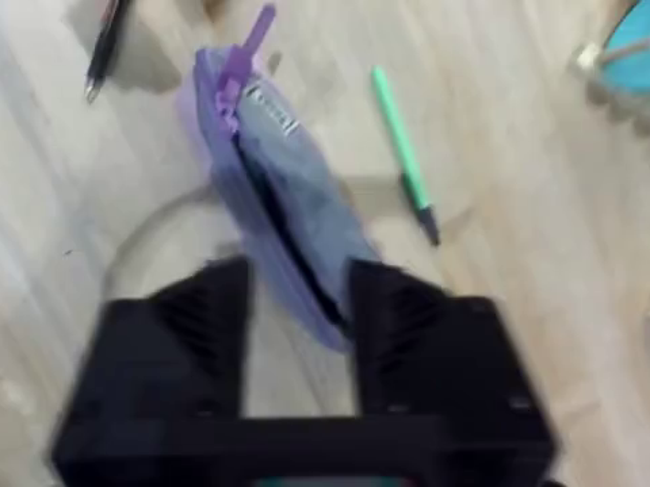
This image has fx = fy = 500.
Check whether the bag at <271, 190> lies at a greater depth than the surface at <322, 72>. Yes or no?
No

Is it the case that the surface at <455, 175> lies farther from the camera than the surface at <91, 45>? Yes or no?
Yes

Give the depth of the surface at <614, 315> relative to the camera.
Around 44.2 cm

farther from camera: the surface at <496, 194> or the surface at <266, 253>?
The surface at <496, 194>

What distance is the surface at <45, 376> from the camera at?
Around 37.6 cm

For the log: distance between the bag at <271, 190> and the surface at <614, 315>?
Around 33.1 cm

